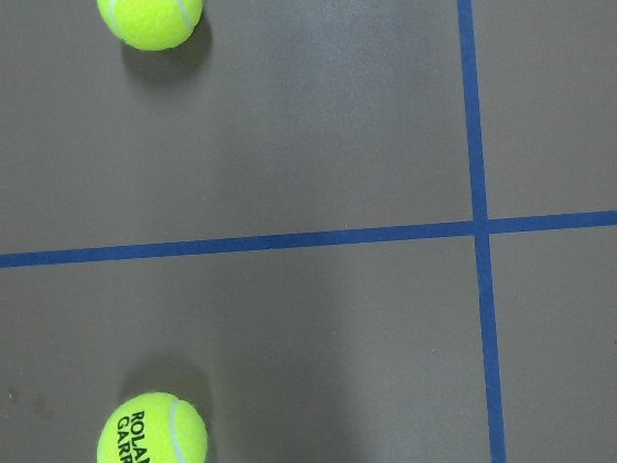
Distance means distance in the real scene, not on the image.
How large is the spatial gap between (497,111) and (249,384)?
0.861 feet

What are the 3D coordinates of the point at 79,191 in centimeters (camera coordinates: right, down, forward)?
(-17.2, -3.0, 38.7)

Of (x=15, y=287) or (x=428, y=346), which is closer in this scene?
(x=428, y=346)

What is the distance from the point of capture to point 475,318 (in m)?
0.353

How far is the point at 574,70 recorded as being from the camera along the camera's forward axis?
35.2 cm

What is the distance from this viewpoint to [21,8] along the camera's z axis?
1.305 feet

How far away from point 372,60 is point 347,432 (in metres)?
0.267

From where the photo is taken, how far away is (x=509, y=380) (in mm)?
349

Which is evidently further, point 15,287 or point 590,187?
point 15,287

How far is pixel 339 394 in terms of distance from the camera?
36.0 cm

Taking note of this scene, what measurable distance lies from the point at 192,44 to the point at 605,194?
0.314 metres

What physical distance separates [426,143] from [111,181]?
0.234 meters

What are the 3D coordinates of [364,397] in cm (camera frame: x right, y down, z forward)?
(3.9, 11.8, 35.9)

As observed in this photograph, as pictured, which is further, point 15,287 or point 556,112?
point 15,287

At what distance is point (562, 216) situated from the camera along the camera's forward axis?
0.349 m

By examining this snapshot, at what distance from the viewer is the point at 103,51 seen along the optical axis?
1.277 feet

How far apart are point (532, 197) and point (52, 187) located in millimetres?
353

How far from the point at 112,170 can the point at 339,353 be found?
0.216m

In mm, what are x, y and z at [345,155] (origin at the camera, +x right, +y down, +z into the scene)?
(27, -54, 367)

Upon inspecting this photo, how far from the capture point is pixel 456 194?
1.172ft

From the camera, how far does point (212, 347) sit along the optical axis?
14.61 inches
